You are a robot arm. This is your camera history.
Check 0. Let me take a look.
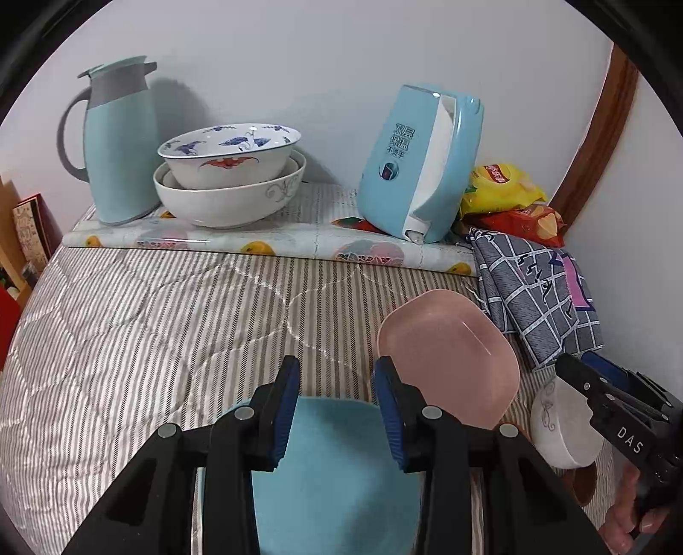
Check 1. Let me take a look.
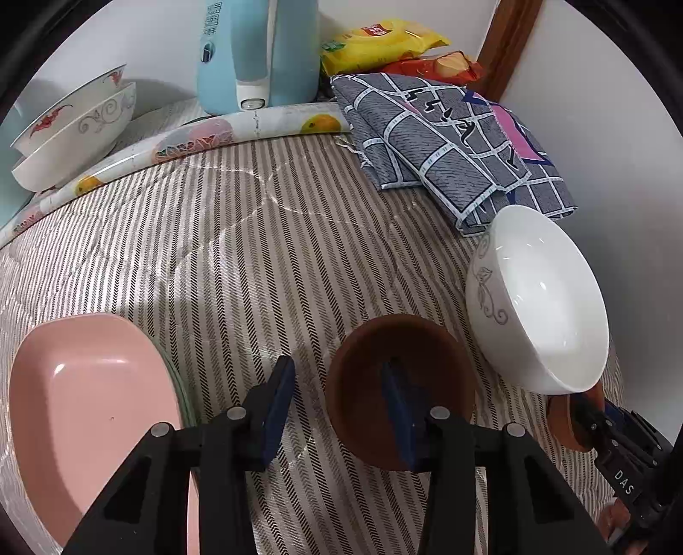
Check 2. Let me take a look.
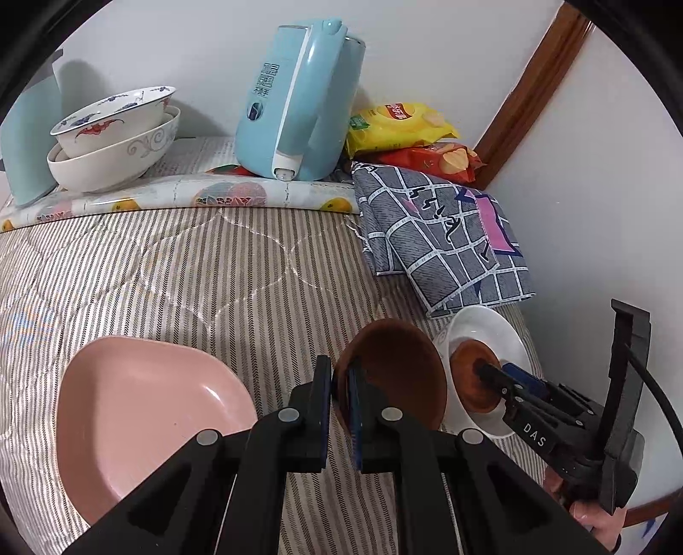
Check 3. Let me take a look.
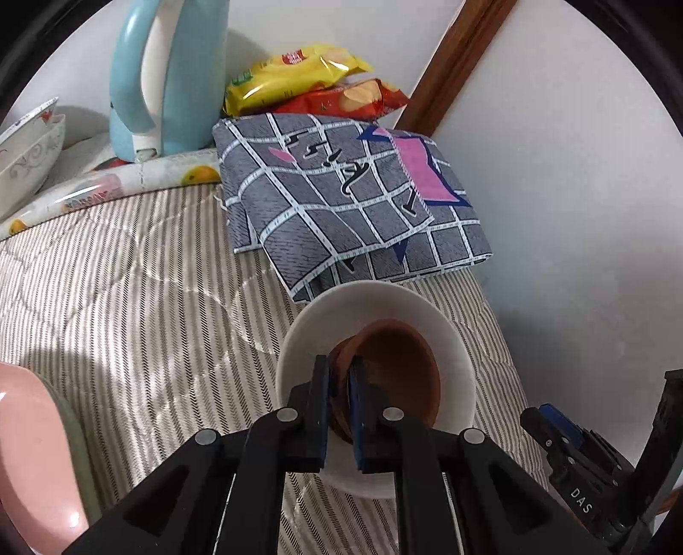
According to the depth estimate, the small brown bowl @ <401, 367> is 13.5 cm from the camera.
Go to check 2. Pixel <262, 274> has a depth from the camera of 23.2 cm.
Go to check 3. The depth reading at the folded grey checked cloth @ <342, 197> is 21.2 cm.
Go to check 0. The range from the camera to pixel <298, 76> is 27.5 cm.
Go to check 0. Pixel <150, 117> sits 21.9 cm from the camera.
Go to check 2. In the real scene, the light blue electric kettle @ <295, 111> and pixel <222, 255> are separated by 14.6 cm, point to point.
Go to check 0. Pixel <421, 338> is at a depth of 25.4 cm.
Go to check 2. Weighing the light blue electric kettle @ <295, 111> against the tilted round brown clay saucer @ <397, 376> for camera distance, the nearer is the tilted round brown clay saucer.
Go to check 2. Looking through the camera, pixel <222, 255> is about 22.8 cm away.
